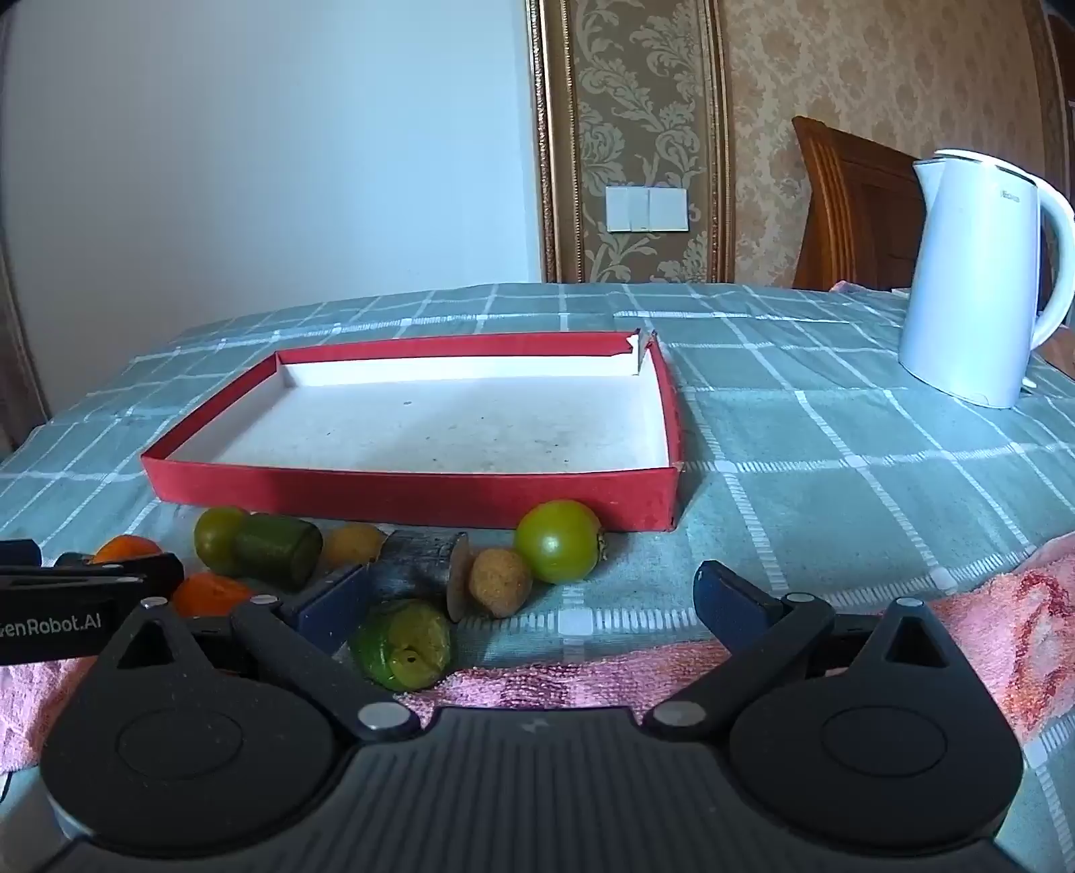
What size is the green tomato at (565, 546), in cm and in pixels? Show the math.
Actual size: about 3.4 cm
Endpoints: (536, 507), (586, 574)
Size in pixels = sqrt((586 - 536)^2 + (574 - 507)^2) = 84 px
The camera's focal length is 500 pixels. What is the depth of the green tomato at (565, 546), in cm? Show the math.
Distance = focal length * actual size / size in pixels = 500 * 3.4 / 84 = 20.2 cm
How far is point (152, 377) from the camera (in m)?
0.502
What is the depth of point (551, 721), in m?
0.057
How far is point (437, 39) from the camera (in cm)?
71.5
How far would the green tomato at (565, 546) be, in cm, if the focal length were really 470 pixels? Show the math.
Distance = focal length * actual size / size in pixels = 470 * 3.4 / 84 = 19.0 cm
